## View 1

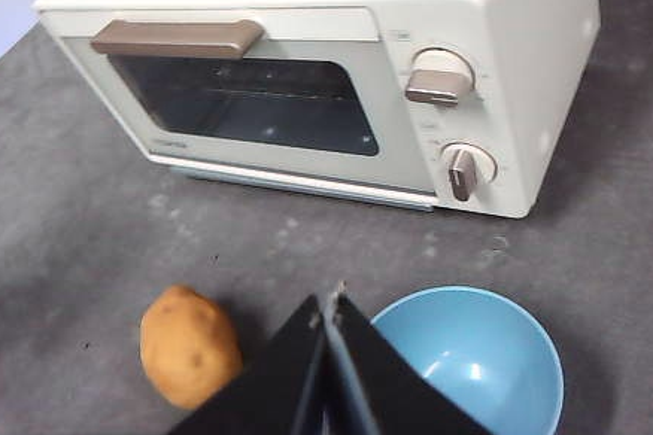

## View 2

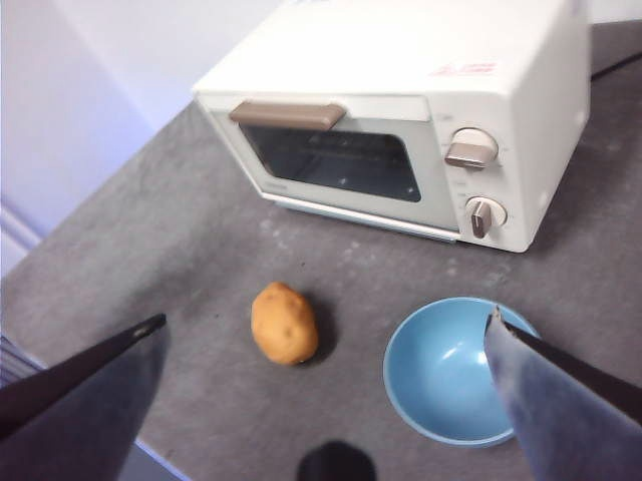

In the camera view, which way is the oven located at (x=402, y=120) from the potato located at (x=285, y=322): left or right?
right

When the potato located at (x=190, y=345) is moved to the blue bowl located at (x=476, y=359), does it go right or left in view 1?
right

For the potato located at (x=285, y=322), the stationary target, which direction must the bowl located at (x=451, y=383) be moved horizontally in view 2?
left

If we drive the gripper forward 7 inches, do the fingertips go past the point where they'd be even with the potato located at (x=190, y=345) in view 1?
no

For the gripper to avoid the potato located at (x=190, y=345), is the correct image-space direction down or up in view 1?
up

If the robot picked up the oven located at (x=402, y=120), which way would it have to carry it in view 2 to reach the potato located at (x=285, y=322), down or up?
down

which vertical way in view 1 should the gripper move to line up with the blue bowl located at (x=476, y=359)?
down

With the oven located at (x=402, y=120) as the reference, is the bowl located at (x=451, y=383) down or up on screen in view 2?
down

